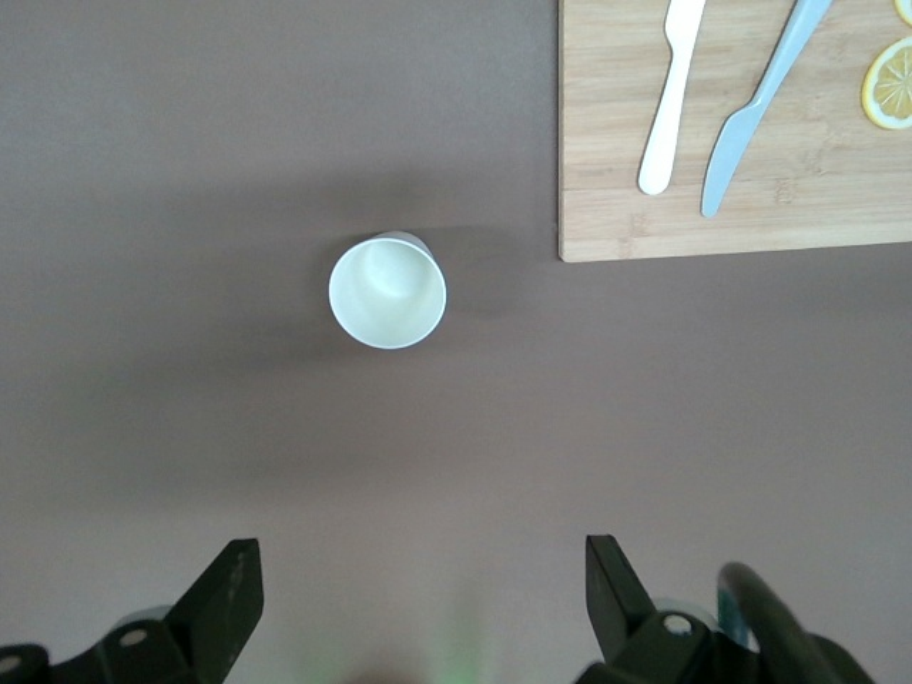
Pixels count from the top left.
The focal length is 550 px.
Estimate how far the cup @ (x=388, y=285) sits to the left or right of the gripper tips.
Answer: 4.2 centimetres to the left
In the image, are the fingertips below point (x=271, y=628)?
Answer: no
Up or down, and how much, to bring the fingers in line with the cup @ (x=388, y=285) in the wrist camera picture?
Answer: 7.4 centimetres up
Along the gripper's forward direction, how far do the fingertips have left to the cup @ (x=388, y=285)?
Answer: approximately 28.3 centimetres
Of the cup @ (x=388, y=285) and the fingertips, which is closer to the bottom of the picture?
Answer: the fingertips
